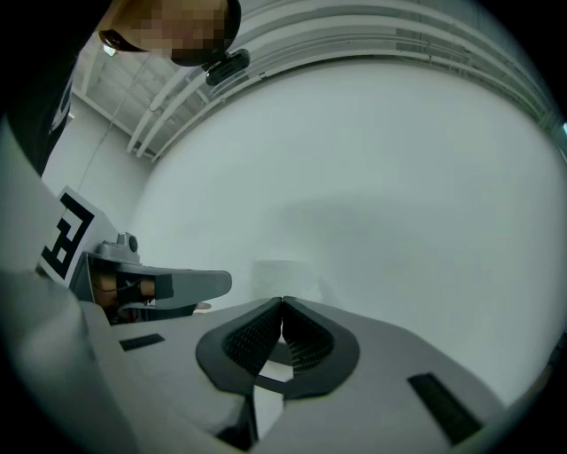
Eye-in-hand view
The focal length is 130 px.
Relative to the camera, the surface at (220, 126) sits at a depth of 0.668 metres.
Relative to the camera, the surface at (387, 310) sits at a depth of 0.160 metres.
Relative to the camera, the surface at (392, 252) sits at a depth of 0.187 metres.
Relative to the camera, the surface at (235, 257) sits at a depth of 0.299 metres.
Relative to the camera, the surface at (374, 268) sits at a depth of 0.191 metres.
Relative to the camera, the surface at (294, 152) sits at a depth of 0.343 metres.
